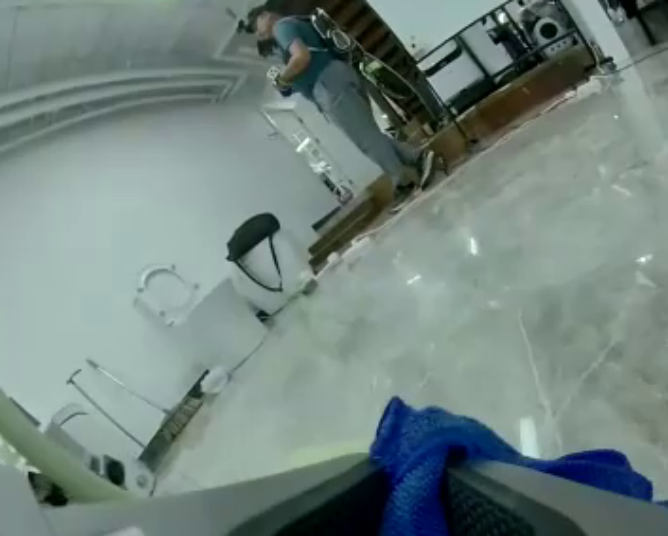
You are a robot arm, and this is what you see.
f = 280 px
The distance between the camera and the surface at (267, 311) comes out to 7.4 feet.
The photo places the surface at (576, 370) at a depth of 0.5 feet.
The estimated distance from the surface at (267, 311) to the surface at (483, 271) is 6.7 feet.
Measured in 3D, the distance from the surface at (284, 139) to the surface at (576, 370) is 15.6 feet.
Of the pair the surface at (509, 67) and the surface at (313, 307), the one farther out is the surface at (509, 67).
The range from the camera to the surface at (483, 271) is 1.3 feet.
